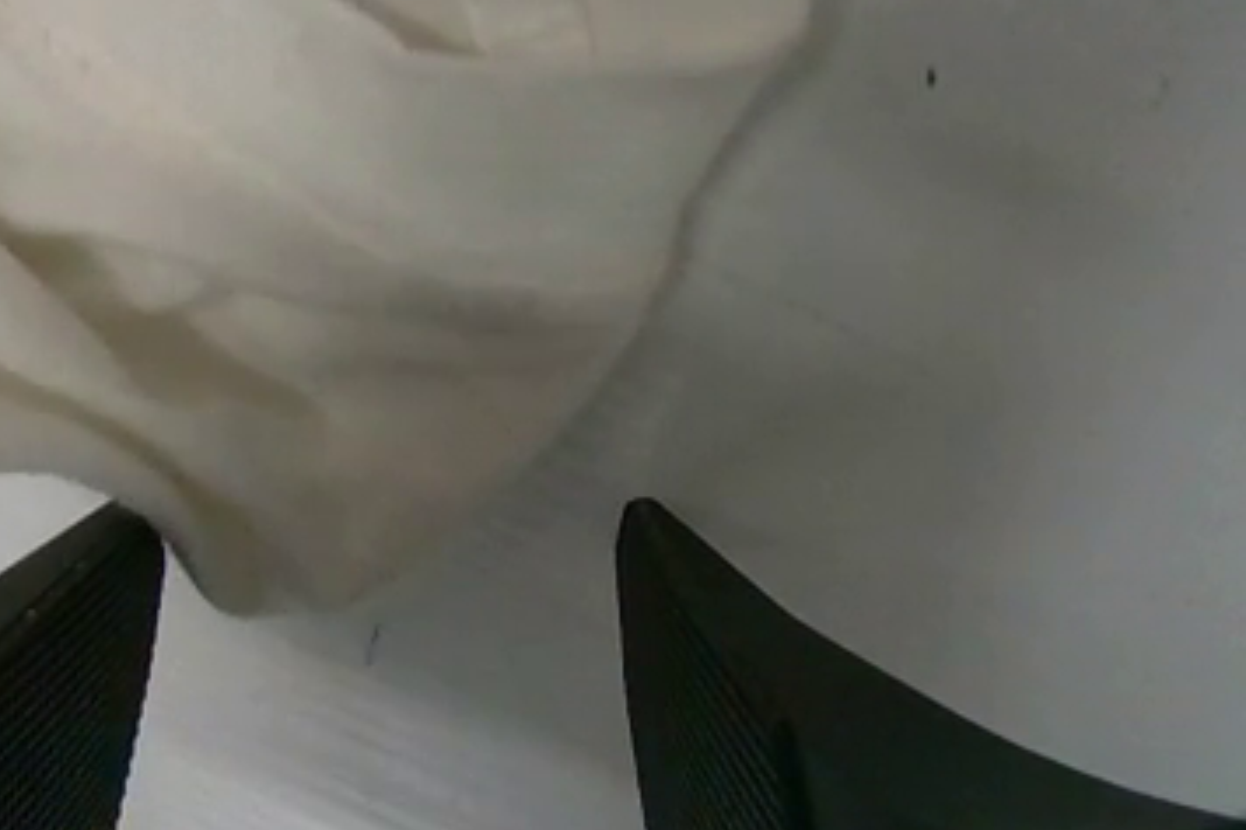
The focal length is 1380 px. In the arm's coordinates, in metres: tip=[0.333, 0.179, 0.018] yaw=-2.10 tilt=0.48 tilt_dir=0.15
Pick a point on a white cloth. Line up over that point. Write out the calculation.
White cloth: at (197, 110)
Where the gripper would land: (385, 528)
Gap right in the picture ≈ -0.020 m
Gap up in the picture ≈ 0.045 m
Picture right, in the arm's axes = (cos(yaw), sin(yaw)) = (cos(-2.10), sin(-2.10)) = (-0.505, -0.863)
Picture up, in the arm's axes = (-sin(yaw), cos(yaw)) = (0.863, -0.505)
Move = gap right · picture right + gap up · picture up = -0.020 · (-0.505, -0.863) + 0.045 · (0.863, -0.505) = (0.049, -0.005) m
Target = tip + move = (0.333, 0.179) + (0.049, -0.005) = (0.382, 0.174) m
Length of the move = √(0.049² + (-0.005)²) = 0.049 m
Lined up before the move (within 0.02 m)? 0.049 ≥ 0.02, so no
